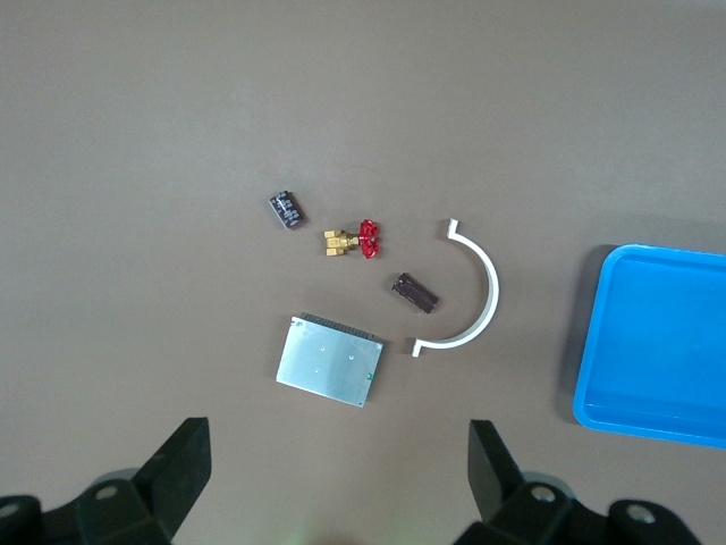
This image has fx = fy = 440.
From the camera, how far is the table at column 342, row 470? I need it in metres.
About 0.674 metres

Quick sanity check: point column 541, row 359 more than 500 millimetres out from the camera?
Yes

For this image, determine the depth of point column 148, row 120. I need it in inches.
About 24.1 inches

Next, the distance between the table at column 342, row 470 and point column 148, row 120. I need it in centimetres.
About 58.5 centimetres

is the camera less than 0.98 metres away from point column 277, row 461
Yes

